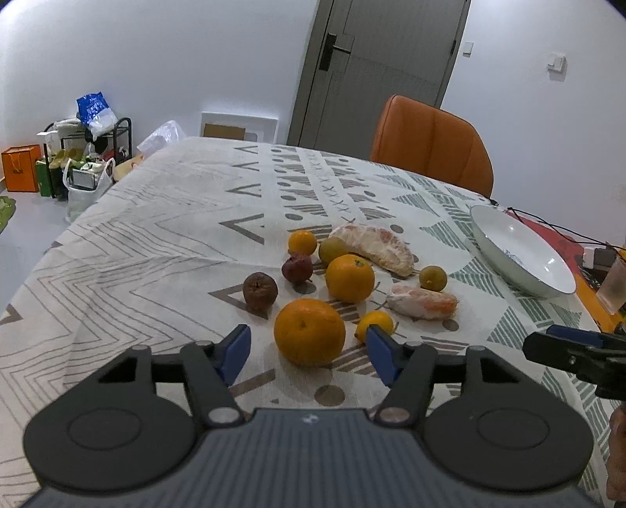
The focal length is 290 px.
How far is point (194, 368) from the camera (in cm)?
7.9
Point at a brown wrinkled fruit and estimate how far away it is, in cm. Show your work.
Location: (260, 290)
Edges: (247, 307), (270, 276)
Size in pixels = √((270 − 247)² + (307 − 276)²) = 39 px
True size ≈ 2.7 cm
Distance = focal length × true size ÷ size in pixels = 290 × 2.7 ÷ 39 = 20.1 cm
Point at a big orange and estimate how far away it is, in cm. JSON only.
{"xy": [309, 330], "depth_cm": 16.2}
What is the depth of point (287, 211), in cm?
31.0
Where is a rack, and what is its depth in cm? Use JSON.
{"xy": [126, 129], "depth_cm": 136.5}
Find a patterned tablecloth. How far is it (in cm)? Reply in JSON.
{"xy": [164, 250], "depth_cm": 22.6}
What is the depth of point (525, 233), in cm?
40.4
